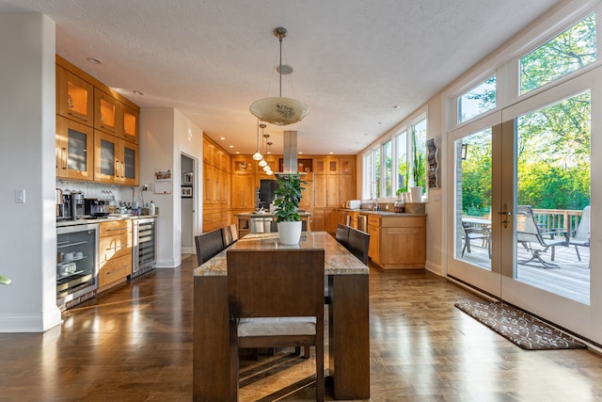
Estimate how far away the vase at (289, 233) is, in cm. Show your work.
Edge pixels: (289, 221), (289, 245)
True size ≈ 16.7 cm
Apparent size = 245 − 221 = 24 px
Focal length ≈ 290 px
Distance = focal length × true size / apparent size = 290 × 16.7 / 24 = 201.8 cm
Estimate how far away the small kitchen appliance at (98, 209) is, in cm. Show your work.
Edge pixels: (83, 208), (108, 208)
True size ≈ 31.7 cm
Apparent size = 108 − 83 = 25 px
Distance = focal length × true size / apparent size = 290 × 31.7 / 25 = 367.7 cm
